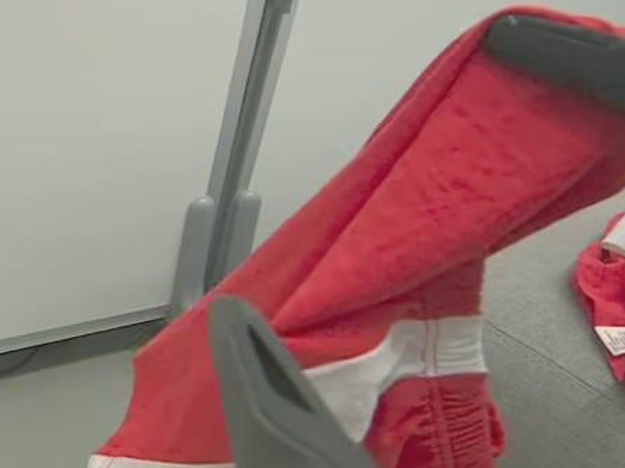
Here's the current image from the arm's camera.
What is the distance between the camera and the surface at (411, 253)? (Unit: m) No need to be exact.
Around 0.19 meters.
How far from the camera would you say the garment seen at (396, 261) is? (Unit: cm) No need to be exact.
Approximately 19 centimeters.
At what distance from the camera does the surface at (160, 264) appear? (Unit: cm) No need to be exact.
Somewhere near 88 centimeters.
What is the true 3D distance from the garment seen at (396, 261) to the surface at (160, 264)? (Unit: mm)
Approximately 720 millimeters.
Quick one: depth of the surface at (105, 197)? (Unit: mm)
About 766 millimeters.
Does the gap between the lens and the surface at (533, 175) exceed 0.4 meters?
nope
